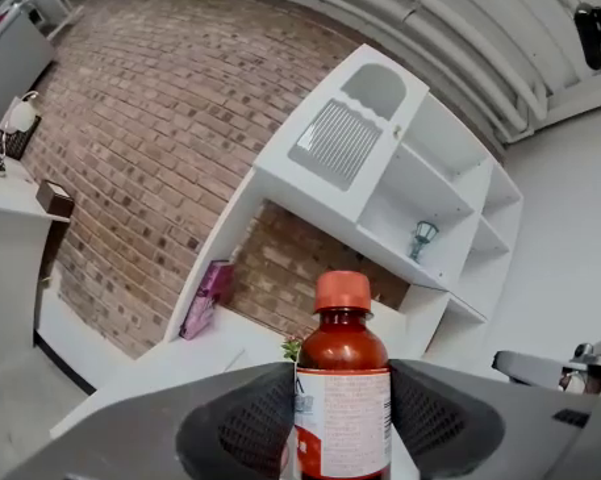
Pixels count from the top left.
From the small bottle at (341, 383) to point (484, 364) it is 1.104 m.
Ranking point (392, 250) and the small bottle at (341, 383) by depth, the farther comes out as point (392, 250).
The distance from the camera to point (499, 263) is 0.594 m.
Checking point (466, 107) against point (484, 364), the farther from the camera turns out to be point (466, 107).
